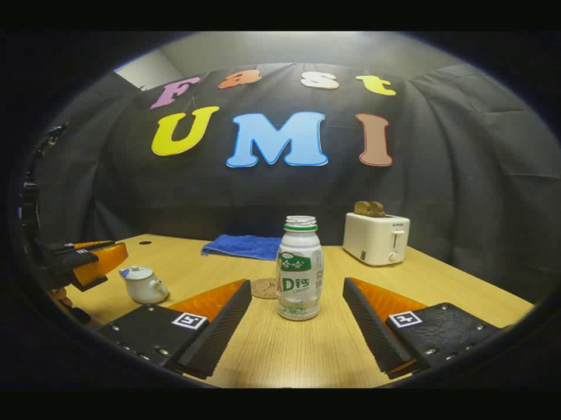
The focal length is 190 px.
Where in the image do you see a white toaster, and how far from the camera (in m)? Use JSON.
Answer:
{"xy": [376, 238], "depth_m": 0.414}

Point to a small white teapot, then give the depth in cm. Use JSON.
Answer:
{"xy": [144, 284], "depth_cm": 22.5}

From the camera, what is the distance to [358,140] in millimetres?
655

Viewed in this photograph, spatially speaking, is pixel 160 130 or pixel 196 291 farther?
pixel 160 130

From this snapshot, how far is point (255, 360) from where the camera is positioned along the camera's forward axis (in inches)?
5.62

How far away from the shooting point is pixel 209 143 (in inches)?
28.52

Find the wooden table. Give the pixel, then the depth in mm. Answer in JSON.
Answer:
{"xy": [300, 349], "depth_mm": 163}

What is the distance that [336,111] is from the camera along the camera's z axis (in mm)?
654

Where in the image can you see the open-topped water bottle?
(300, 273)

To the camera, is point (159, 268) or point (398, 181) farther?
point (398, 181)

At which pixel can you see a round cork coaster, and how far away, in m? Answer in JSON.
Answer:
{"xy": [263, 289], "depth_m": 0.326}

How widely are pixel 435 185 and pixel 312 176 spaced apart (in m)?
0.545

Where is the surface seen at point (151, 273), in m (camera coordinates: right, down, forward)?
(-0.215, 0.111, 0.245)

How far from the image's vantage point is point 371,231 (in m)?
0.425

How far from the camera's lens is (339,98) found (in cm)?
65.0

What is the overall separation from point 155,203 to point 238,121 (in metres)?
0.546

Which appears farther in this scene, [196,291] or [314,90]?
[314,90]

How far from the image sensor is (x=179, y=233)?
2.516 ft

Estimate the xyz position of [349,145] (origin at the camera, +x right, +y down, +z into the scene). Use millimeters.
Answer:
(253, -283, 660)

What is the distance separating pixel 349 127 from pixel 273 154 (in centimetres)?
31.9

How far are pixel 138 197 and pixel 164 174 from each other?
0.181 meters

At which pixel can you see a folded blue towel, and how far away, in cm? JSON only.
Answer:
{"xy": [243, 247], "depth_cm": 56.9}

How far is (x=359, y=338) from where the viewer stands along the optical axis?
17.4 cm
